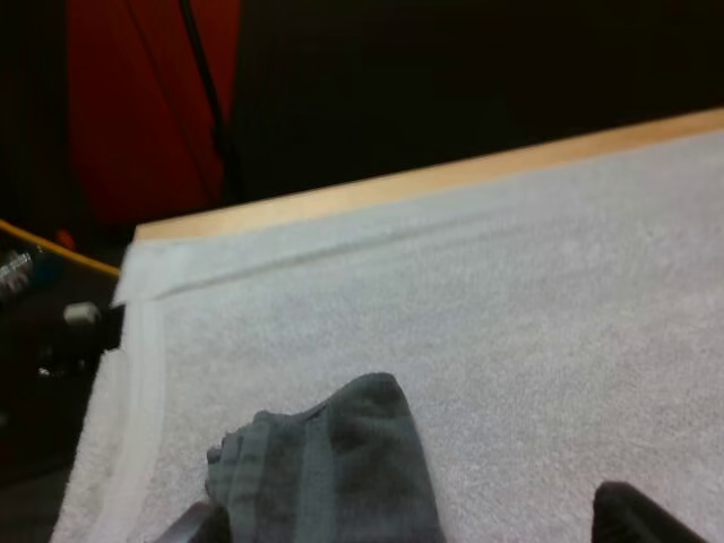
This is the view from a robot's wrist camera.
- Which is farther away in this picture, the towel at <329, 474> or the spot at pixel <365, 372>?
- The spot at pixel <365, 372>, I'd say.
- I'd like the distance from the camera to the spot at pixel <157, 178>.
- Roughly 1.307 m from the viewpoint.
